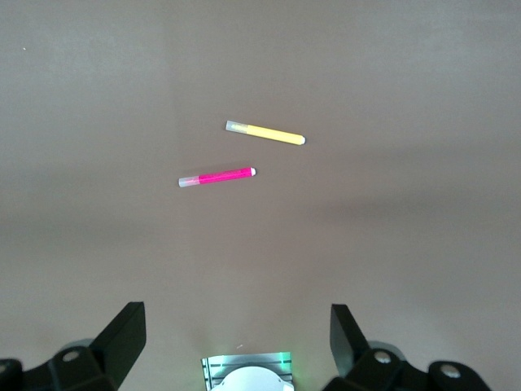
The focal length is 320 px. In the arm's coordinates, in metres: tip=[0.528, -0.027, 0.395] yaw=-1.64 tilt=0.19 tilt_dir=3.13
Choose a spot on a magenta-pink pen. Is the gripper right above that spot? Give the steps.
Magenta-pink pen: at (242, 173)
Where the gripper would land: (250, 162)
Offset right in the picture ≈ -0.013 m
Offset up in the picture ≈ -0.018 m
Picture right, in the arm's axes = (cos(yaw), sin(yaw)) = (cos(-1.64), sin(-1.64)) = (-0.069, -0.998)
Picture up, in the arm's axes = (-sin(yaw), cos(yaw)) = (0.998, -0.069)
Move = offset right * picture right + offset up * picture up = -0.013 * (-0.069, -0.998) + (-0.018) * (0.998, -0.069) = (-0.017, 0.014) m
Target = tip + move = (0.528, -0.027) + (-0.017, 0.014) = (0.511, -0.013) m
Length of the move = sqrt((-0.017)^2 + 0.014^2) = 0.022 m
Lined up (within 0.02 m)? 0.022 >= 0.02, so no
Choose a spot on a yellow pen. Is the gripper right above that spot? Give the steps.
Yellow pen: at (234, 126)
Where the gripper would land: (250, 162)
Offset right in the picture ≈ -0.025 m
Offset up in the picture ≈ 0.062 m
Picture right, in the arm's axes = (cos(yaw), sin(yaw)) = (cos(-1.64), sin(-1.64)) = (-0.069, -0.998)
Picture up, in the arm's axes = (-sin(yaw), cos(yaw)) = (0.998, -0.069)
Move = offset right * picture right + offset up * picture up = -0.025 * (-0.069, -0.998) + 0.062 * (0.998, -0.069) = (0.064, 0.021) m
Target = tip + move = (0.528, -0.027) + (0.064, 0.021) = (0.592, -0.006) m
Length of the move = sqrt(0.064^2 + 0.021^2) = 0.067 m
Lined up (within 0.02 m)? 0.067 >= 0.02, so no
